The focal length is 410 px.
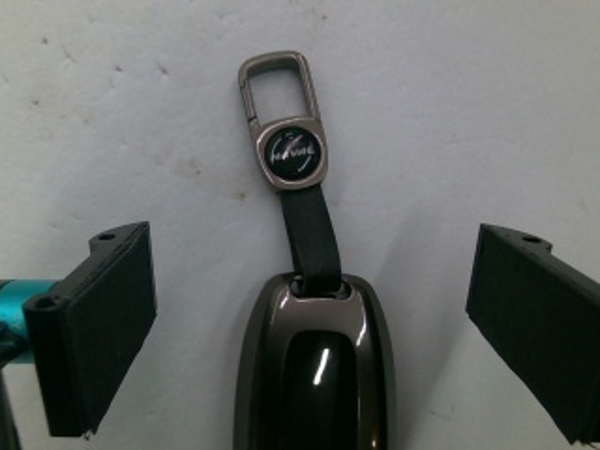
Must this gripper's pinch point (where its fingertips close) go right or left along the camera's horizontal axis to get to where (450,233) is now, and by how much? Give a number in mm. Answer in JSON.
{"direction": "right", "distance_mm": 44}

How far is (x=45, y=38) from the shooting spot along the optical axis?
0.122 metres

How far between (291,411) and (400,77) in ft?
0.333

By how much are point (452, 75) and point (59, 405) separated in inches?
5.27

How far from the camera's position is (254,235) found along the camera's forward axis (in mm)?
121

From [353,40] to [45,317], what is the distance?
115 mm

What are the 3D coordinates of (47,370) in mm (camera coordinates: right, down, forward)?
(-40, 23, 61)

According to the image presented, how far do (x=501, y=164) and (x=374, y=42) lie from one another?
0.055 m

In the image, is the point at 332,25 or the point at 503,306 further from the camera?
the point at 332,25

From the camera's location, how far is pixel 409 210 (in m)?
0.126

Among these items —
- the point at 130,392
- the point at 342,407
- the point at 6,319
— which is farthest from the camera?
the point at 130,392

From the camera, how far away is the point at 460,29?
13.2 cm

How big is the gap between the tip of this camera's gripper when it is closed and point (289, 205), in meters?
0.014

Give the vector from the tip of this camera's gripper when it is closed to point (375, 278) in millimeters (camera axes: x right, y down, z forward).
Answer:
(21, 8, 9)

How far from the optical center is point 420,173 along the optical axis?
0.127m

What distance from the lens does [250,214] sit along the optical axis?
0.122 m

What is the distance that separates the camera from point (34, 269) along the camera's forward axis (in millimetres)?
115

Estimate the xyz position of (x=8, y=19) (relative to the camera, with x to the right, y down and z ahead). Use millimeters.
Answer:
(-92, -65, 122)

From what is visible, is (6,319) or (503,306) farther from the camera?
(503,306)

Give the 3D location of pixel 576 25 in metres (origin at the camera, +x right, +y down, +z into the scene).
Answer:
(0.088, -0.064, 0.135)

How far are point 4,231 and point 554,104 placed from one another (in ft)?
0.569

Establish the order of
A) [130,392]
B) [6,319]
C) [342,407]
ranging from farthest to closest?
[130,392]
[342,407]
[6,319]

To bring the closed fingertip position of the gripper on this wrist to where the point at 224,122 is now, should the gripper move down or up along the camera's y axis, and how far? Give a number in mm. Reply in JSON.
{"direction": "up", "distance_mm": 39}

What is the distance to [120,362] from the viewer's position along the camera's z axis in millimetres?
77

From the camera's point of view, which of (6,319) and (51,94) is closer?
(6,319)

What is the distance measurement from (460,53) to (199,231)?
9.9 cm

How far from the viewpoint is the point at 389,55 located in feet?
0.426
